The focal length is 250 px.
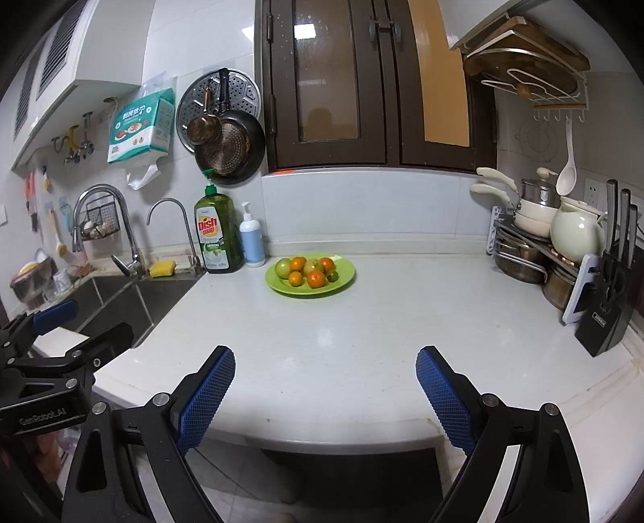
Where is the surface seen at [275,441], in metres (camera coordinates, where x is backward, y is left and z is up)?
(-0.249, 0.061, -0.200)

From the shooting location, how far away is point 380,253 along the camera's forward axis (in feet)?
2.410

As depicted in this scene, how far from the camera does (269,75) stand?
565 millimetres

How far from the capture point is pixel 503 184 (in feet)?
1.905

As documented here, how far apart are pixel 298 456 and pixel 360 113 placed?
0.819 metres

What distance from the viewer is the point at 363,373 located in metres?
0.343

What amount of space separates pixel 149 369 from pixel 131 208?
71.6 cm

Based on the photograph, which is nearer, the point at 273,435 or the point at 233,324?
the point at 273,435

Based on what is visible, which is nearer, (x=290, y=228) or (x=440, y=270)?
(x=440, y=270)

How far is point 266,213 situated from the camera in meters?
0.715

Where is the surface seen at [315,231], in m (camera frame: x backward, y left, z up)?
(-0.733, 0.030, 0.136)

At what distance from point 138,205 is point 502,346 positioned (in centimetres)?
114.8

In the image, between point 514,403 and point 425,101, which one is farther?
point 425,101

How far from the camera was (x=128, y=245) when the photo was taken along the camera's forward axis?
78.6 cm

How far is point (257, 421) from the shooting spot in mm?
272

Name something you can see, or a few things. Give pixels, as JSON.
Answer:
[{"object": "black knife block", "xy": [608, 306]}]

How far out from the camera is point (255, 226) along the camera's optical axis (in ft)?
2.134

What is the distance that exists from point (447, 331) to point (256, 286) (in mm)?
442
